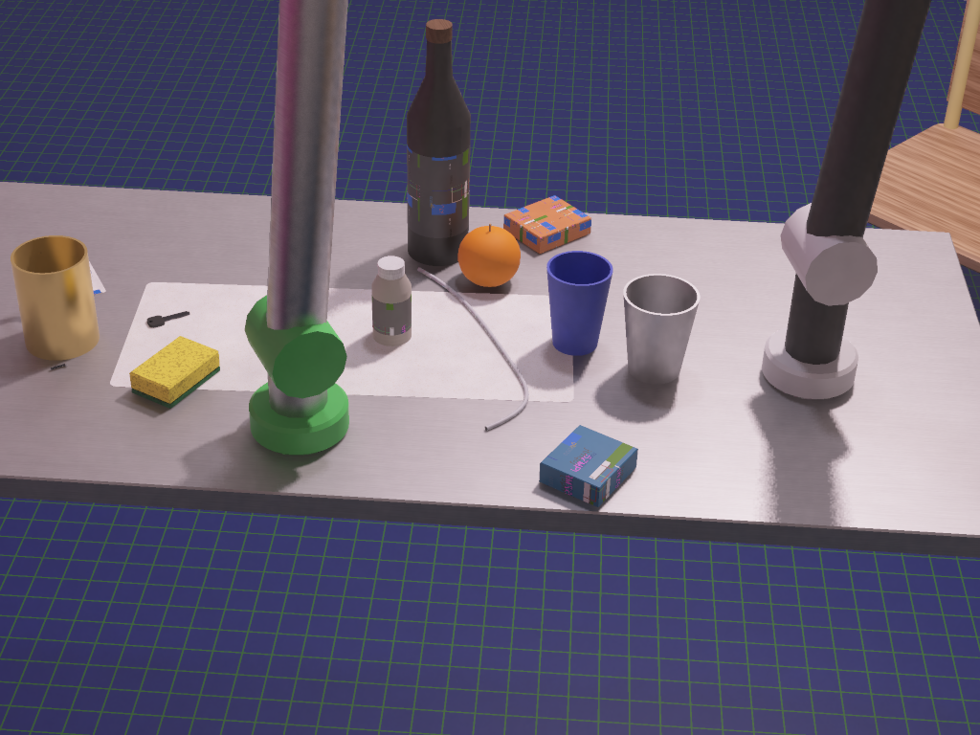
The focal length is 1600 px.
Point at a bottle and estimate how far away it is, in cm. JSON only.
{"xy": [391, 303], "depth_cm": 179.9}
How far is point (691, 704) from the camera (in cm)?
252.0
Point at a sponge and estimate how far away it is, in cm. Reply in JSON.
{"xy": [174, 371], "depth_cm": 173.5}
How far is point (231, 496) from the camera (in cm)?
162.3
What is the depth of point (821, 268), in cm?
167.2
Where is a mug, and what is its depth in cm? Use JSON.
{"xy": [55, 297], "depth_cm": 174.9}
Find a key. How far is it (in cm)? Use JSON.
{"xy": [162, 320], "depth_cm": 185.9}
